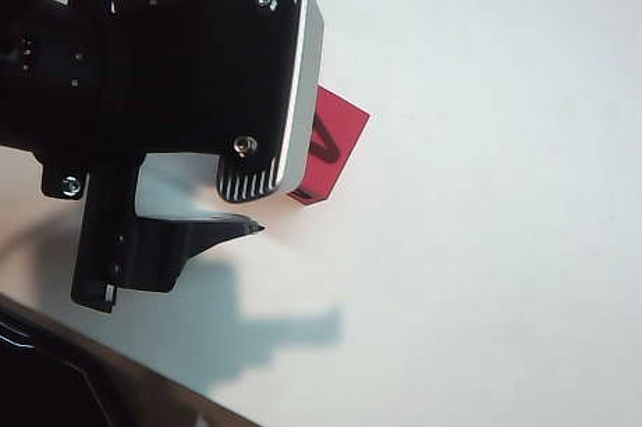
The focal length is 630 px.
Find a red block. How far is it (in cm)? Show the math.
Pixel: (337, 145)
Edge pixels: (315, 202), (344, 99)
Apparent size = √((344 − 315)² + (202 − 99)²) = 107 px
Actual size ≈ 5.4 cm
Depth = focal length × actual size ÷ apparent size = 630 × 5.4 ÷ 107 = 31.8 cm
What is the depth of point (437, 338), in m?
0.379
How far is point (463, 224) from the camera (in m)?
0.384
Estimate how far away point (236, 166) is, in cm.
19.7
